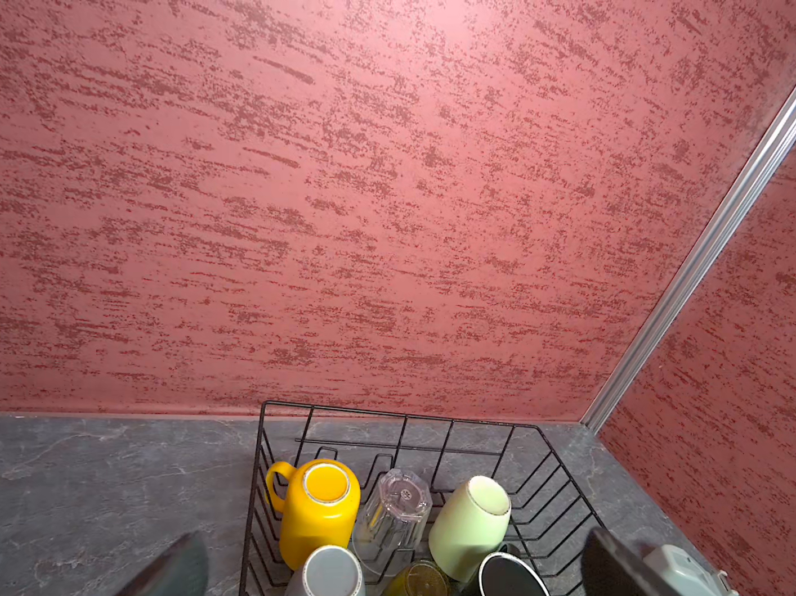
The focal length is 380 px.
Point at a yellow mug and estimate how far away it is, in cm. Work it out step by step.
Position in the image: (320, 502)
Edges: (283, 516), (359, 500)
Size in pixels = √((359 - 283)² + (516 - 500)²) = 78 px
Actual size ≈ 8.0 cm
Depth = focal length × actual size / size in pixels = 380 × 8.0 / 78 = 39.0 cm
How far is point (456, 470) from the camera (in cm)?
67.3
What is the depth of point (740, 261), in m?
0.730
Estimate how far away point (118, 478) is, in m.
0.476
